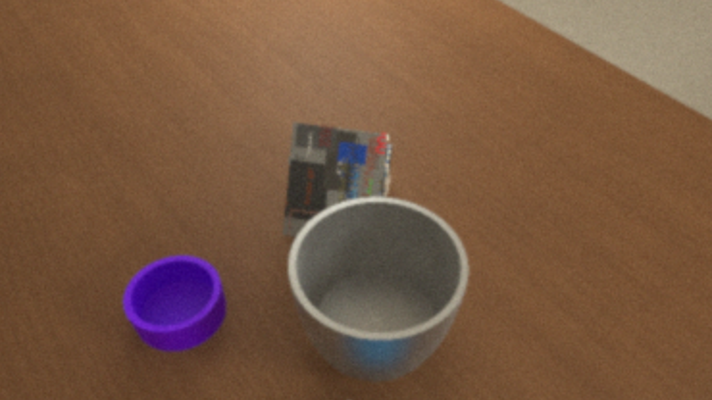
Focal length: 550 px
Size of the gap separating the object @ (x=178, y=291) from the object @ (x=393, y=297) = 5.5 cm
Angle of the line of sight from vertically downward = 44 deg
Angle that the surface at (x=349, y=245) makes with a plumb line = 8 deg
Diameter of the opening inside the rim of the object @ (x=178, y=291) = 5.3 cm
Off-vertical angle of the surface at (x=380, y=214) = 2 deg
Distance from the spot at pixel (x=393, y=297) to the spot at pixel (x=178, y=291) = 15.5 cm
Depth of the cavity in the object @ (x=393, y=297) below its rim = 6.6 cm
